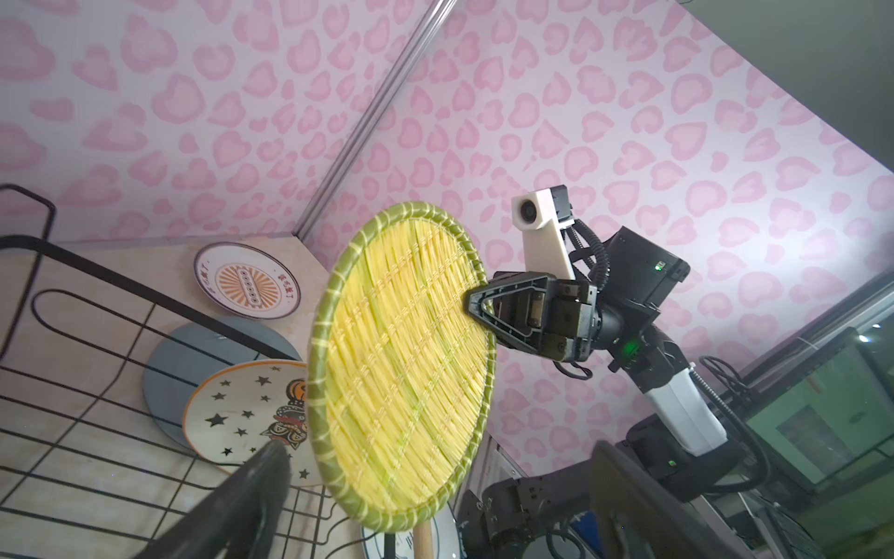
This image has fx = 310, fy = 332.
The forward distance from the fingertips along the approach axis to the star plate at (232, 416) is two hundred two millimetres.
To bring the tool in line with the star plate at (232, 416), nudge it left.
